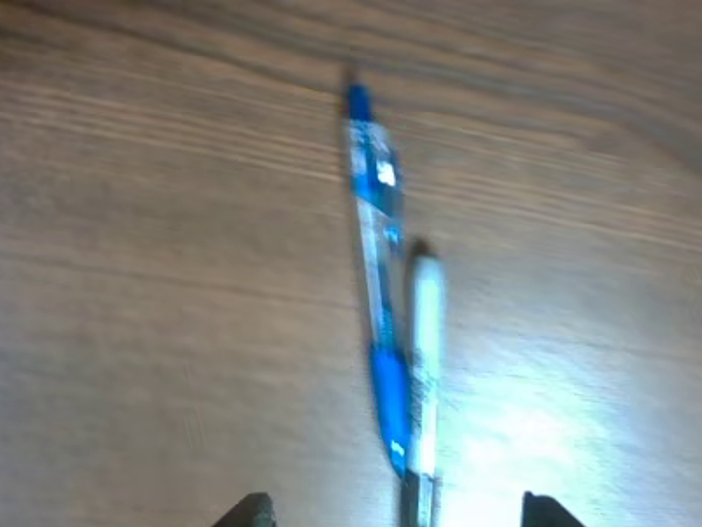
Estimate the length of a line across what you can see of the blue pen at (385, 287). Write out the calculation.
True size ≈ 14.3 cm
Endpoints: (367, 92), (404, 472)
Apparent size = √((404 − 367)² + (472 − 92)²) = 382 px
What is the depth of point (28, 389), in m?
0.20
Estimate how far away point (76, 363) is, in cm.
20.2
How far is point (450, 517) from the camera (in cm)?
24.9
